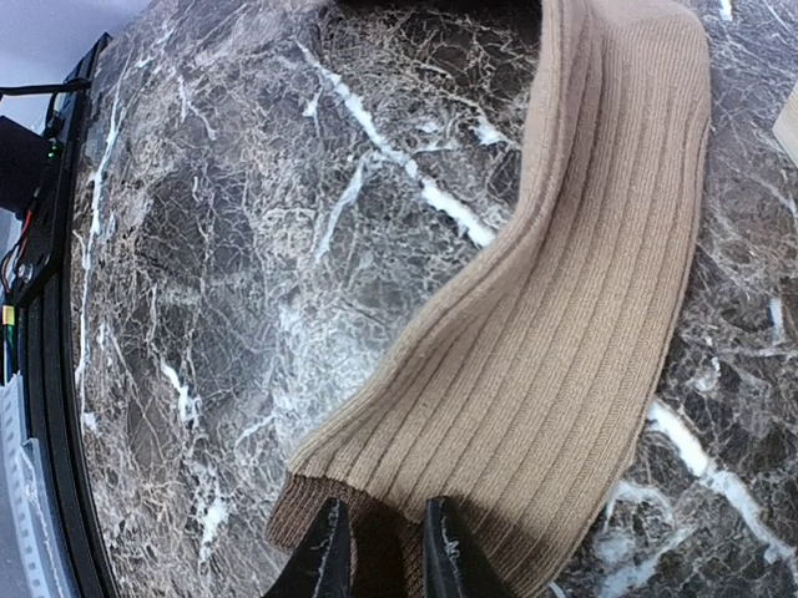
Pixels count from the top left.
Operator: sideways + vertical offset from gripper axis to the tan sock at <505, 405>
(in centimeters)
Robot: Move the gripper 2.7 centimeters to the right and 2.4 centimeters up.
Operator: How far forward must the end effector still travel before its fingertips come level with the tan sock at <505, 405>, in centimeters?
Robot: 1.3 centimeters in the pointing direction.
